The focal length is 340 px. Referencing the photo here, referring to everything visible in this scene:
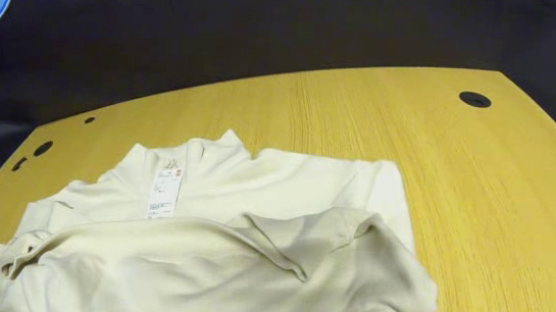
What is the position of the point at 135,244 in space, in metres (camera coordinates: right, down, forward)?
(-0.146, 0.100, 0.301)

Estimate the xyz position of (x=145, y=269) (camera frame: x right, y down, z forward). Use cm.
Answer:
(-12.5, 12.0, 27.3)

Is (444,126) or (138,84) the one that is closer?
(444,126)

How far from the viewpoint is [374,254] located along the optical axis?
0.847ft

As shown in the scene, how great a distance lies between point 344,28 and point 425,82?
180 millimetres

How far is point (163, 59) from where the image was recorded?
0.580 m

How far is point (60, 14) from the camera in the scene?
1.436 ft

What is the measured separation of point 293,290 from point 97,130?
1.848 feet

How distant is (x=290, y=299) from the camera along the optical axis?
0.237 meters

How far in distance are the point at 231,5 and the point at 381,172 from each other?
0.382 m

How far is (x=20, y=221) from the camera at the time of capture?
0.380m

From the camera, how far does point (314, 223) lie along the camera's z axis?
0.297 m

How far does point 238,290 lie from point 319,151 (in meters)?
0.239

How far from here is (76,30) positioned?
1.563ft

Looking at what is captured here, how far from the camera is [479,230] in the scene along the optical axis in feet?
0.932

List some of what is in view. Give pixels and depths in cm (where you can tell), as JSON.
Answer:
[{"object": "table", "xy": [542, 251]}, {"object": "cream garment", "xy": [200, 276], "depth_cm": 26.8}]

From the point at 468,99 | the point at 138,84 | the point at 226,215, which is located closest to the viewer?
the point at 226,215

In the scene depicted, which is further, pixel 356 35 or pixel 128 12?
pixel 356 35
